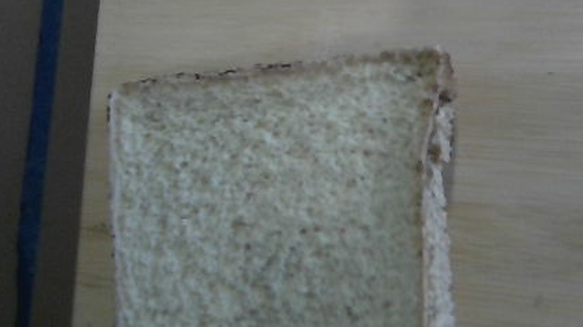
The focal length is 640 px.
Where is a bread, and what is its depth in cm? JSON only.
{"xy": [283, 277], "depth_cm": 16.4}
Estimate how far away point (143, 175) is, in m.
0.175
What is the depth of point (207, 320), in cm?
16.6
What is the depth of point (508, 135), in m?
0.186
